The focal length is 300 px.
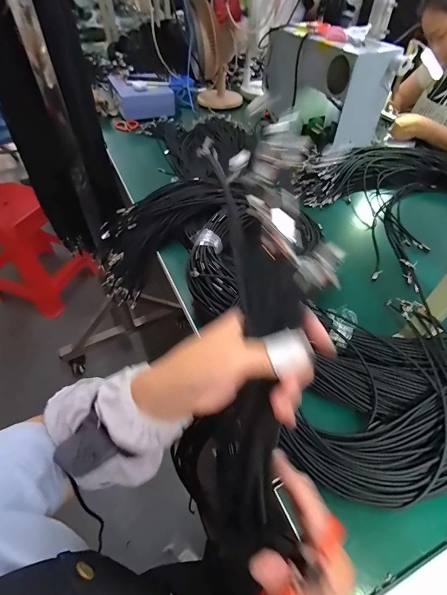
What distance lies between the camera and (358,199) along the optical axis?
803mm

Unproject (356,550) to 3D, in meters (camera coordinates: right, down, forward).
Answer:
(0.150, 0.285, 0.341)

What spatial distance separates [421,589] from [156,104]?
53.78 inches

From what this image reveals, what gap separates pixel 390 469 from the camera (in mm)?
366

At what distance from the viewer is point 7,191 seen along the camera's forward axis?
1.220 metres

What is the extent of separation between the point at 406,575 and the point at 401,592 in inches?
0.71

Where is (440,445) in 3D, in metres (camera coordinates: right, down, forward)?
(0.272, 0.186, 0.379)

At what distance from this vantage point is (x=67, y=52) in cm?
67.1

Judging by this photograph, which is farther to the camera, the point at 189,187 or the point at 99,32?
the point at 99,32

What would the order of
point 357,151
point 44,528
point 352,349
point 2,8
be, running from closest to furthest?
point 44,528 < point 352,349 < point 2,8 < point 357,151

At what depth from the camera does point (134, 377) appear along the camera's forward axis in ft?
0.853

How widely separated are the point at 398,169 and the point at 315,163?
23.3 cm

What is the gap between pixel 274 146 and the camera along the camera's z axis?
1069 mm

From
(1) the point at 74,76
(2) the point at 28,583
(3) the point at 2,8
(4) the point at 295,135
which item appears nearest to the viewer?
(2) the point at 28,583

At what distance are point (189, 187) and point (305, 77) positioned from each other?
543 mm

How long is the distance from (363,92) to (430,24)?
14.75 inches

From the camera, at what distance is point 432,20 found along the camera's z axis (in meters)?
0.877

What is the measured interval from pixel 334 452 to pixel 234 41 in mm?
1341

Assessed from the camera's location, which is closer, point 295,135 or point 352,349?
point 352,349

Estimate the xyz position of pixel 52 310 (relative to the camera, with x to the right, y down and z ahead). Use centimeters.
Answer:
(-82.1, 6.1, 145.6)

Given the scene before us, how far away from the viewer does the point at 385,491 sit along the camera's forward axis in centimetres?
35.2

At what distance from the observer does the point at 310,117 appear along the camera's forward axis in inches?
40.04

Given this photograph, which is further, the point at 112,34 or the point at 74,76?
the point at 112,34
